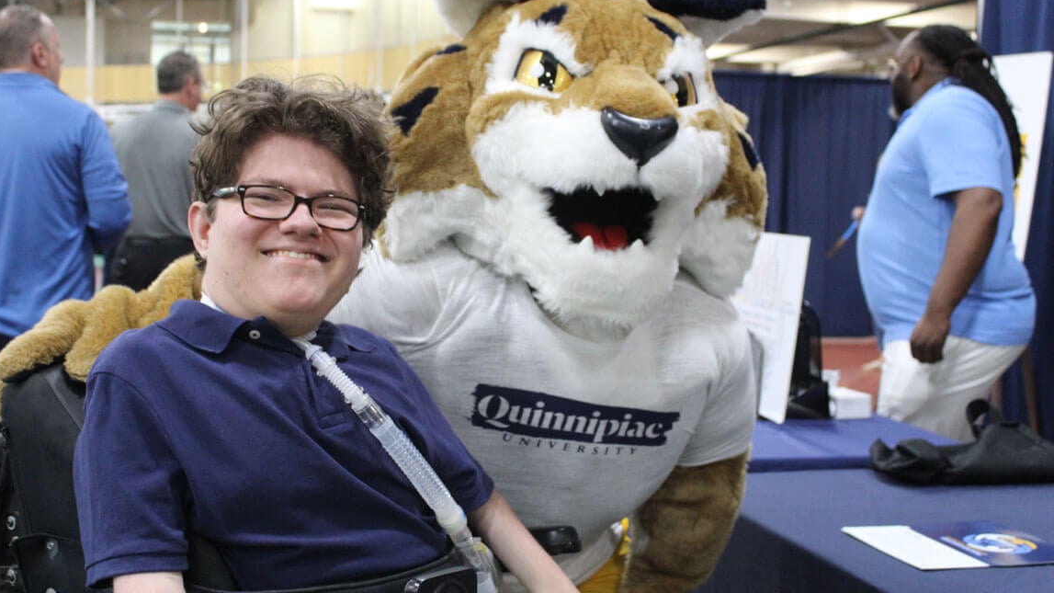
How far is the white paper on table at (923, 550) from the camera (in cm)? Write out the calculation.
Edge pixels: (842, 529), (988, 566)
Actual size ≈ 23.3 cm
Size in the image = √((988 - 842)² + (566 - 529)²) = 151 px
Focal length ≈ 980 px
Depth = focal length · actual size / size in the image = 980 · 23.3 / 151 = 151.2 cm
